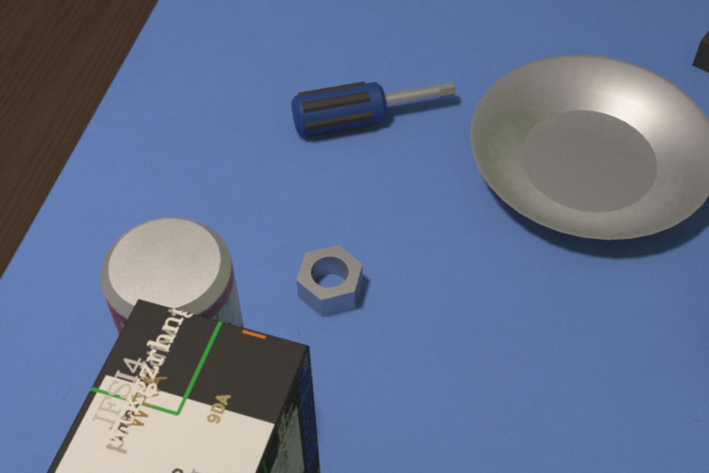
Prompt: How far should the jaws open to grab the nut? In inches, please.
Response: 1.4 inches

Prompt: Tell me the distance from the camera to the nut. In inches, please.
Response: 22.2 inches

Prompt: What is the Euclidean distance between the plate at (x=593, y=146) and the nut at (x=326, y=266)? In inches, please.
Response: 7.2 inches

